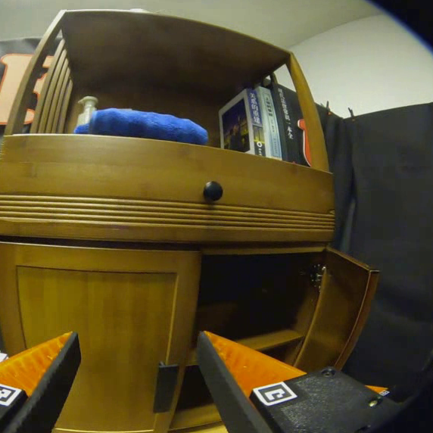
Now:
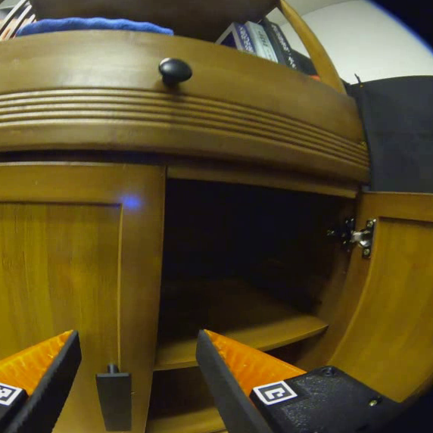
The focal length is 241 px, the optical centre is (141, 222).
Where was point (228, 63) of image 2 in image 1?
[245, 170]
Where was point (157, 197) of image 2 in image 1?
[196, 267]
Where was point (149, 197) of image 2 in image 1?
[192, 268]
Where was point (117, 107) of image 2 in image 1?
[175, 215]
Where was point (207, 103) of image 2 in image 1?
[228, 208]
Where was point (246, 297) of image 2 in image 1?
[244, 316]
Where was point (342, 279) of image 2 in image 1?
[313, 304]
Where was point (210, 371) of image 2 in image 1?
on the gripper
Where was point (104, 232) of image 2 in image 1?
[166, 287]
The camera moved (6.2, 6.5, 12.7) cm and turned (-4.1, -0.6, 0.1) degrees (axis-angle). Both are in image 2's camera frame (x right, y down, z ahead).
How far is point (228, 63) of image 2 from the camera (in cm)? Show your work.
Match in image 1: (245, 170)
Lens distortion: too large to triangulate
Depth ≈ 15.7 cm
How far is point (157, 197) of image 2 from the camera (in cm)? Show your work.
Match in image 1: (196, 267)
Lens distortion: too large to triangulate
Depth ≈ 17.4 cm
